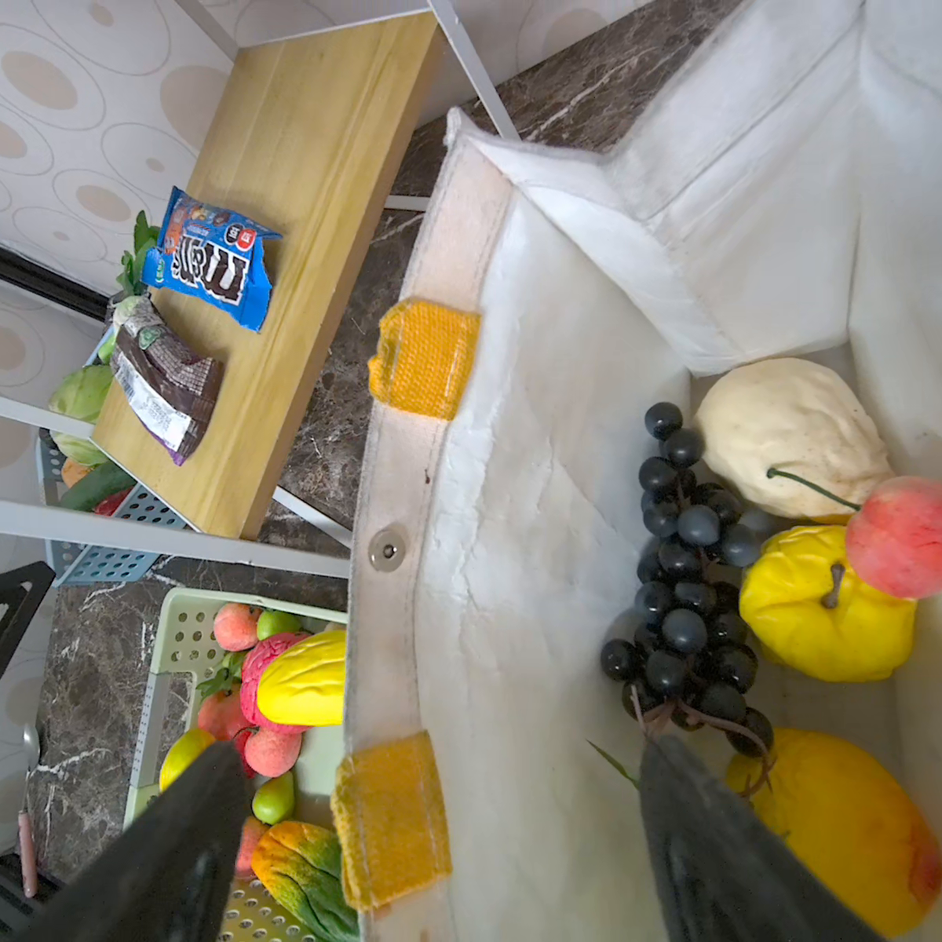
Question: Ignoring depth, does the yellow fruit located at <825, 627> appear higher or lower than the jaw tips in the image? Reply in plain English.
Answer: The yellow fruit located at <825, 627> is higher in the image.

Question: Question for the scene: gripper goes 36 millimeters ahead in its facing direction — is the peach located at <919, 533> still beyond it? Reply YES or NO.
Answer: YES.

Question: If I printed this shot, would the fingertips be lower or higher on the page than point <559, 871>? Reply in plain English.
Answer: The fingertips are higher in the shot.

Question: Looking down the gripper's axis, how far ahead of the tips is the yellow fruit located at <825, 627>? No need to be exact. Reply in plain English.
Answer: Around 104 millimeters forward.

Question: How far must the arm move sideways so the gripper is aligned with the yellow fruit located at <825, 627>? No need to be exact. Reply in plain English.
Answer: Roughly 161 millimeters to the right.

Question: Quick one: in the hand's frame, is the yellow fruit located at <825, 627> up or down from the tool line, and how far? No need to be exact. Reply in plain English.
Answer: It's 67 millimeters down.

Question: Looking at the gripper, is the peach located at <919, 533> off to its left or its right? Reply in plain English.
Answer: I'd say right.

